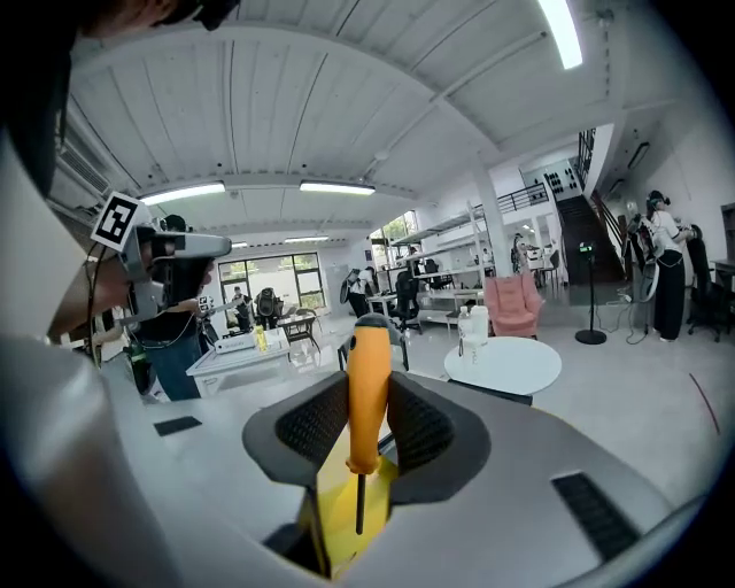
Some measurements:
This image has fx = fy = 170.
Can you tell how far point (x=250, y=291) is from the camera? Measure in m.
4.95
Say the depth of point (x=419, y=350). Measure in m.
2.45
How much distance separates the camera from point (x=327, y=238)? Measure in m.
5.18
